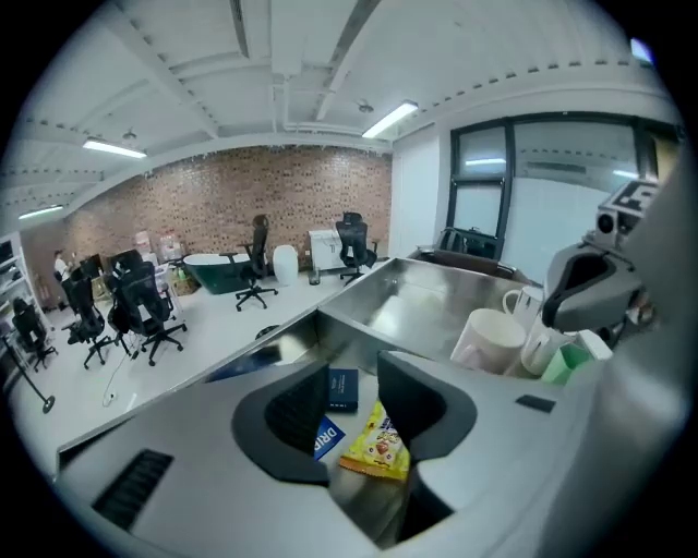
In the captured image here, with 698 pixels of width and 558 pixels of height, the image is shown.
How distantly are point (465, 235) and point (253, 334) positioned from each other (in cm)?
321.3

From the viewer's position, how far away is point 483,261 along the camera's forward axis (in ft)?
1.878

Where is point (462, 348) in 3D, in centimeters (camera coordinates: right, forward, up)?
(14.0, 17.7, -9.0)

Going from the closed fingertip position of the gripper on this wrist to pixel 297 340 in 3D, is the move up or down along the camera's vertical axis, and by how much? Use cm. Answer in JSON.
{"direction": "down", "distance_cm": 4.5}

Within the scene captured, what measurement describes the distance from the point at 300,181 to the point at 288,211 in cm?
60.5

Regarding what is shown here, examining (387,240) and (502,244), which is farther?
(387,240)

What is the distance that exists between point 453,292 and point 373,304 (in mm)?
235

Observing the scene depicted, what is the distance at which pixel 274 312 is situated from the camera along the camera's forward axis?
205.0cm

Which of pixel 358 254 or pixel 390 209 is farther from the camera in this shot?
pixel 390 209

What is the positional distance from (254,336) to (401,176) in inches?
146.16

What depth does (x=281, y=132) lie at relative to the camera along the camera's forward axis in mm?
2143

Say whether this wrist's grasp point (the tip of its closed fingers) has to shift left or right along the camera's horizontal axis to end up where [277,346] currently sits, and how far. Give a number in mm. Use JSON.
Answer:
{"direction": "left", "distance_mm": 112}

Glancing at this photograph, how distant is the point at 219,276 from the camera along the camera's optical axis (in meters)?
2.207

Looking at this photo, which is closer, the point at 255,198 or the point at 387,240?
the point at 255,198

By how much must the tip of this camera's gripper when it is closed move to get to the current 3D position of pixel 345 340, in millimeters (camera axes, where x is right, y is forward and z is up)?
(-19, 132, -44)

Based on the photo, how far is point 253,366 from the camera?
183 mm

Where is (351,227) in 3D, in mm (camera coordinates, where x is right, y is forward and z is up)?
(-7, 2284, 709)

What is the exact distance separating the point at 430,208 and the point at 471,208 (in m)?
0.671

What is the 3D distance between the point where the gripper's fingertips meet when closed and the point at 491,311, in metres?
0.214

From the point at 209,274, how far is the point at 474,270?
315.0 cm

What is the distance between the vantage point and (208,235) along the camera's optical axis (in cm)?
243.9

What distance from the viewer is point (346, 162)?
2.849 metres

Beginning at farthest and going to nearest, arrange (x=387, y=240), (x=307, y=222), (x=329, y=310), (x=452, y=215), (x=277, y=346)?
(x=387, y=240) > (x=307, y=222) > (x=452, y=215) > (x=329, y=310) > (x=277, y=346)

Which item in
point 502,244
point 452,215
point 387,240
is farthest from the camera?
point 387,240

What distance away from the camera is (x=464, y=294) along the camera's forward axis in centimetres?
40.9

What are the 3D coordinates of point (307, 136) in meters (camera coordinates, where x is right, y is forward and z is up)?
(-0.790, 2.317, 2.458)

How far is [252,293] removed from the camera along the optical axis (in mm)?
2185
